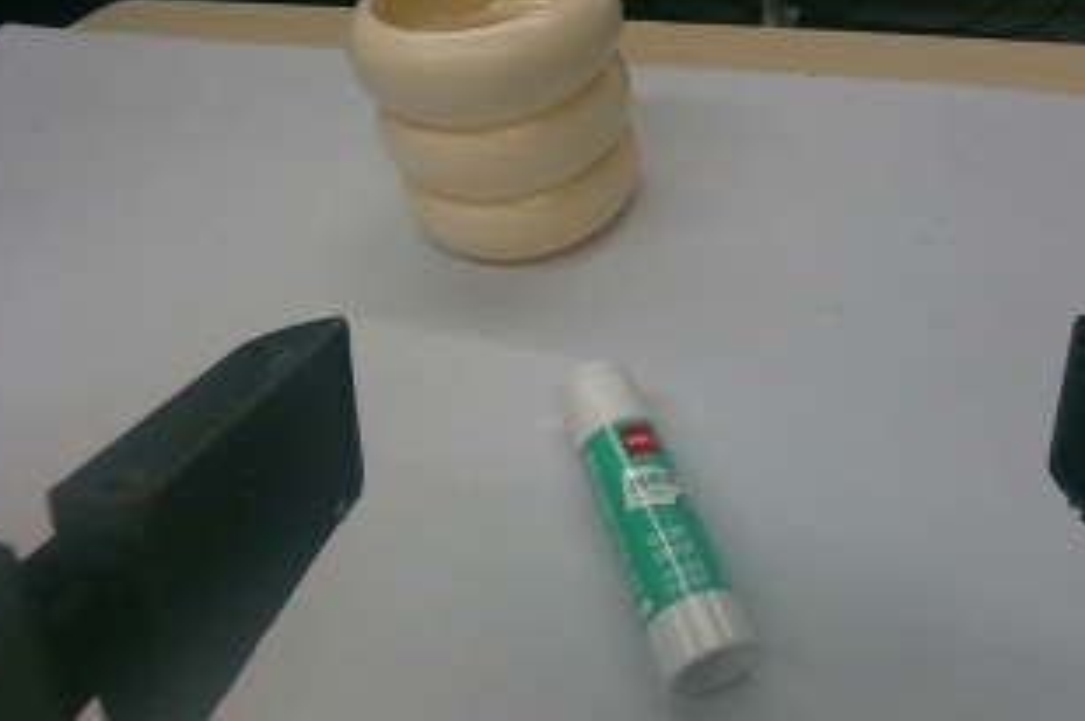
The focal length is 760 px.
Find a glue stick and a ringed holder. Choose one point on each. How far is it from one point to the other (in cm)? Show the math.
Glue stick: pixel (656, 519), depth ~ 19.7 cm
Ringed holder: pixel (495, 99), depth ~ 25.3 cm
Difference across the image ~ 13.4 cm
Depth difference = 25.3 - 19.7 = 5.6 cm
Total distance = sqrt(difference across the image**2 + depth difference**2) = sqrt(13.4**2 + 5.6**2) = 14.5 cm
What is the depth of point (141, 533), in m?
0.06
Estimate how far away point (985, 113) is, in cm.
35.0
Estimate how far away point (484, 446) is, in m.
0.25
